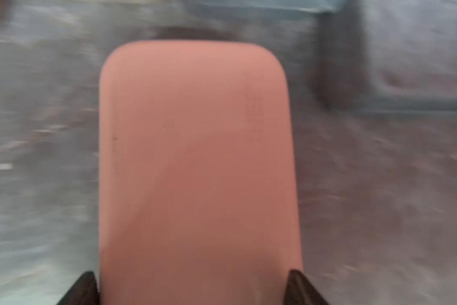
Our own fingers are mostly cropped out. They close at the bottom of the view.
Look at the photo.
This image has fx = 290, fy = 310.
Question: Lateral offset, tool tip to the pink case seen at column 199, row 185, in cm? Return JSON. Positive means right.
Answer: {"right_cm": 0.2}

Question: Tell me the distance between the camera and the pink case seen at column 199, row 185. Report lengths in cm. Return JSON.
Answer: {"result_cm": 9.4}

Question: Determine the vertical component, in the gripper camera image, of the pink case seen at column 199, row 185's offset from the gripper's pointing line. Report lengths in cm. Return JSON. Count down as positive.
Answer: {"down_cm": -3.0}

